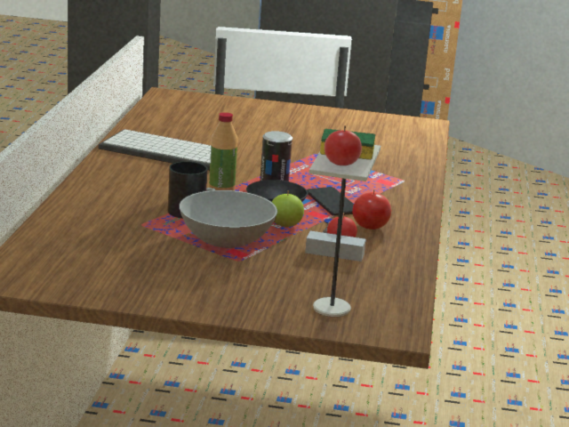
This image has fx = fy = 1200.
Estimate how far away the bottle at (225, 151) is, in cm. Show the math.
True span ≈ 5.8 cm
Edges: (210, 150), (237, 152)
Span in the image = √((237 - 210)² + (152 - 150)²) = 27 px
Distance from the camera = focal length × true span / span in the image = 1200 × 5.8 / 27 = 257.8 cm
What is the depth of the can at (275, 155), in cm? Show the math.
True span ≈ 10.5 cm
Edges: (274, 179), (277, 132)
Span in the image = √((277 - 274)² + (179 - 132)²) = 47 px
Distance from the camera = focal length × true span / span in the image = 1200 × 10.5 / 47 = 268.1 cm
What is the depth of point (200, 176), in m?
2.477
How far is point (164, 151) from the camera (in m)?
2.828
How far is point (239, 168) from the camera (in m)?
2.807
